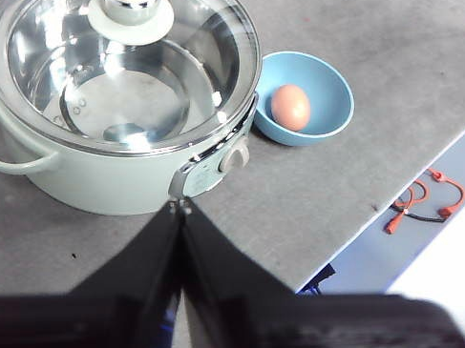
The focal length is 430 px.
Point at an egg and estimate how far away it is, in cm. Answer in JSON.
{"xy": [290, 106], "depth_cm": 48.4}
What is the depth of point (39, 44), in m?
0.413
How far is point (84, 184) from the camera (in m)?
0.352
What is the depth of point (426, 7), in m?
0.672
